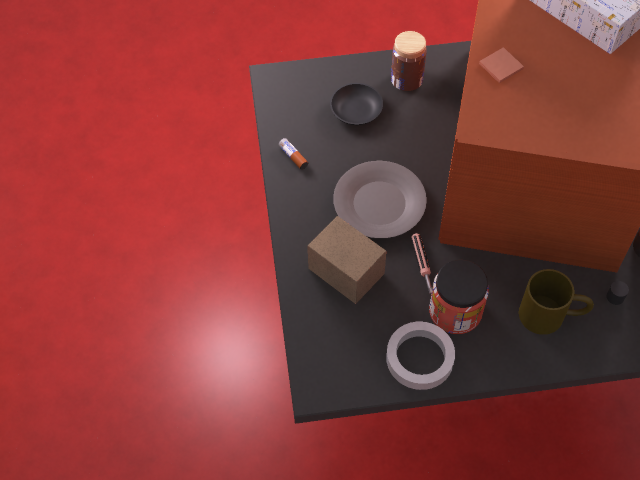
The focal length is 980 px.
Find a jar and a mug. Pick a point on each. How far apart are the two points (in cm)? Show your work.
Jar: at (408, 61), depth ≈ 174.5 cm
Mug: at (549, 295), depth ≈ 158.2 cm
Offset in the image plane ≈ 45.7 cm
Depth offset = 174.5 − 158.2 = 16.3 cm
Distance = √(offset in the image plane² + depth offset²) = √(45.7² + 16.3²) = 48.5 cm
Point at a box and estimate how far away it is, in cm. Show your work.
Location: (346, 259)
Edge pixels: (317, 236), (376, 281)
Span in the image = √((376 − 317)² + (281 − 236)²) = 74 px
Actual span ≈ 12.1 cm
Distance from the camera = focal length × actual span ÷ span in the image = 980 × 12.1 ÷ 74 = 160.2 cm
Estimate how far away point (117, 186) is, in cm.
246.5
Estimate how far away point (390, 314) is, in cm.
158.1
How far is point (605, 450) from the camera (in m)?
2.094
